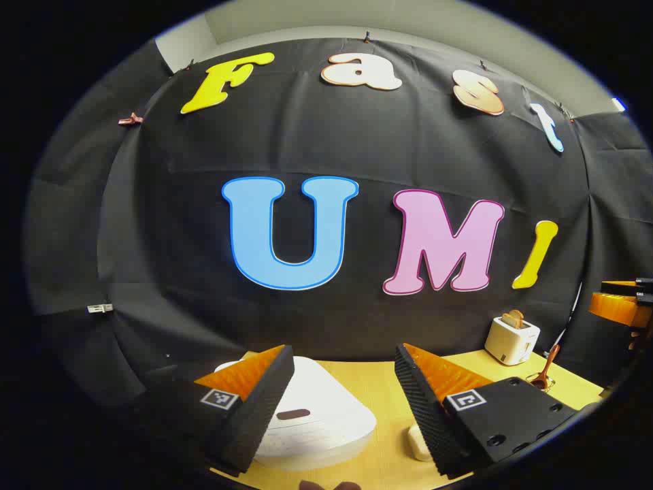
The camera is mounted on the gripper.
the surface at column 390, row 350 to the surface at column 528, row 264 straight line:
561 mm
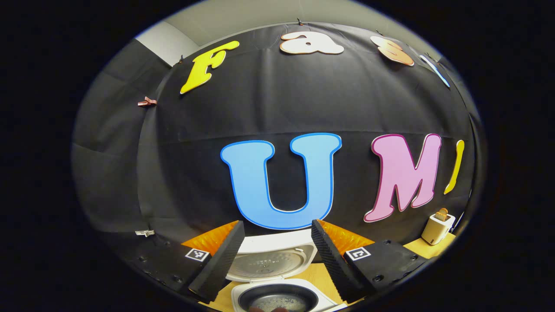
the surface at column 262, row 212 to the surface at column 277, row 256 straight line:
179 mm
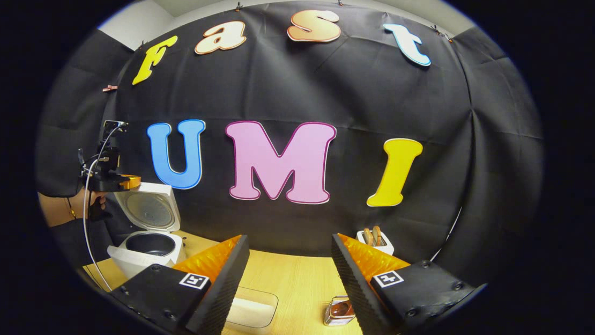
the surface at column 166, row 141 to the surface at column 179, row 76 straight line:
314 mm
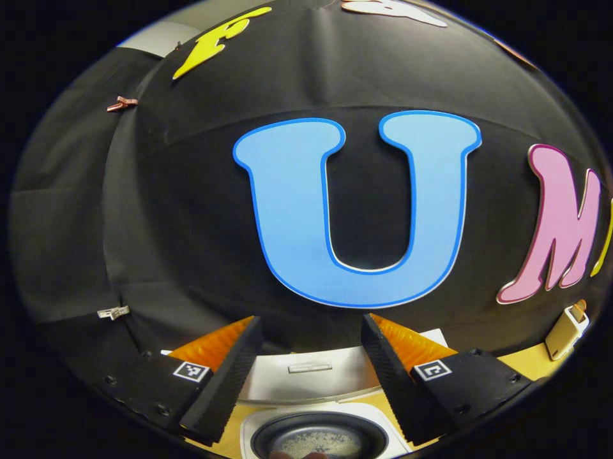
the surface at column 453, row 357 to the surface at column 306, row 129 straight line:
288 mm
